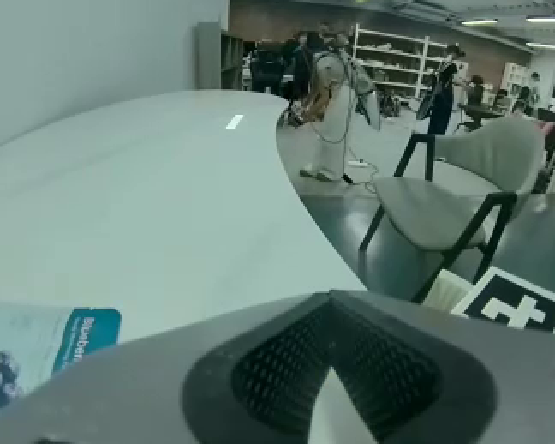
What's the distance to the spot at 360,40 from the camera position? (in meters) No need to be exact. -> Roughly 3.90 m
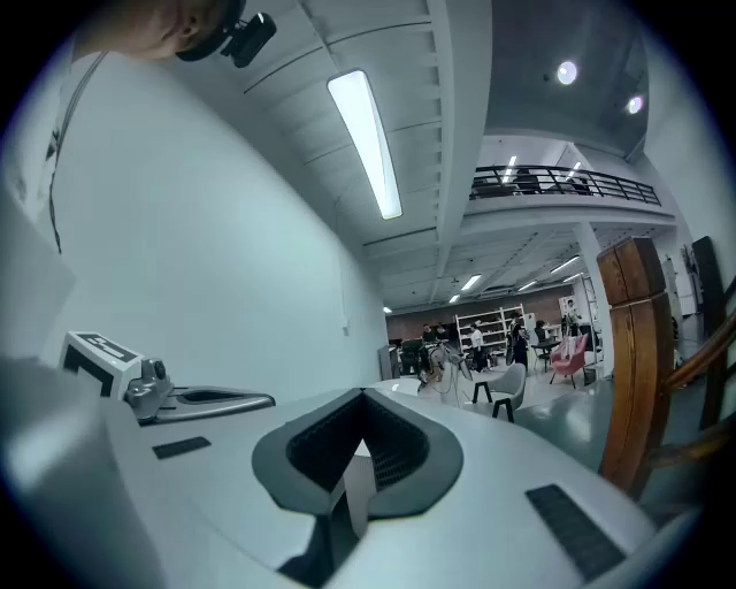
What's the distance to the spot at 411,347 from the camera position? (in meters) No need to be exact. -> Roughly 4.39 m
